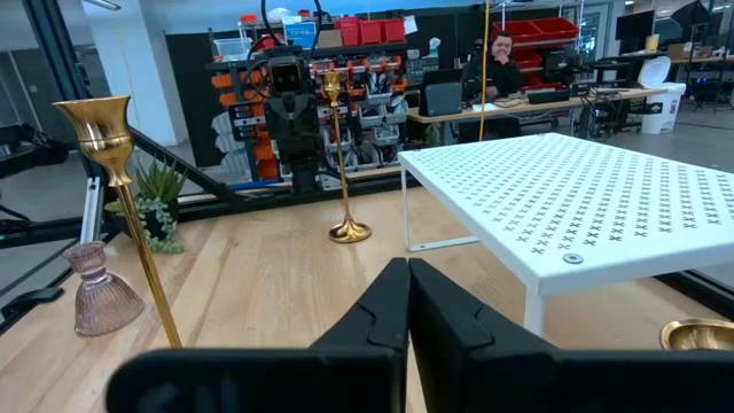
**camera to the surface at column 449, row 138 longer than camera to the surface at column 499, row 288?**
Yes

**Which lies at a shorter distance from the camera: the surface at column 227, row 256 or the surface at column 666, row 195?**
surface at column 666, row 195

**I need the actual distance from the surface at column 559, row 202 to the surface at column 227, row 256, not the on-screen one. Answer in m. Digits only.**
0.458

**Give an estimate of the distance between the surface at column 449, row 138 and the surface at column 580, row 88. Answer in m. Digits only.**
1.092

